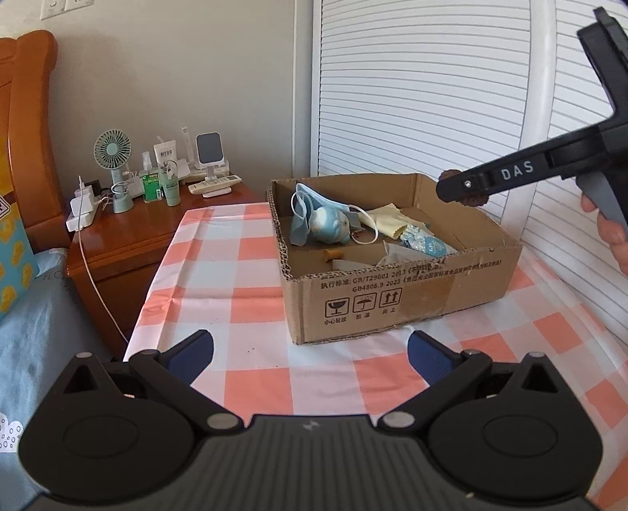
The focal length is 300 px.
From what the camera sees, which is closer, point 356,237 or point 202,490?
point 202,490

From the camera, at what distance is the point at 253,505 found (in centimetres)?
3.5

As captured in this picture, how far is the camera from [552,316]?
0.28 m

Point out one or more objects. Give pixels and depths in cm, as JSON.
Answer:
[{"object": "checkered cloth", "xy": [218, 273], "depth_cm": 35.2}]

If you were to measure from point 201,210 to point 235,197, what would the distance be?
0.21 metres

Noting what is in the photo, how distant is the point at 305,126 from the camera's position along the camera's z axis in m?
1.03

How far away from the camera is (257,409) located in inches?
8.24

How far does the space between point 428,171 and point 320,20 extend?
25.89 inches

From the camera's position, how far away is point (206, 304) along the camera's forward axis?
30.6 cm

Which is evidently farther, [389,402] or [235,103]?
[235,103]

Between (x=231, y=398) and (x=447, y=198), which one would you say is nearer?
(x=447, y=198)

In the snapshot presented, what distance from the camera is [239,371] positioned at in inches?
9.45

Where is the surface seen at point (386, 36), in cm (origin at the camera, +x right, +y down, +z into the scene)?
(19.2, -57.5, 61.4)

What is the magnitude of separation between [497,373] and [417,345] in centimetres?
5.3

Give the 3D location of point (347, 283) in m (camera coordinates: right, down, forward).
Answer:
(0.026, 0.022, 0.233)

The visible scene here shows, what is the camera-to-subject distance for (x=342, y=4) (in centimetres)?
68.3

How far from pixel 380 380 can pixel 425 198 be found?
1.094 feet

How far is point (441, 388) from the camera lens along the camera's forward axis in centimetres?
6.9
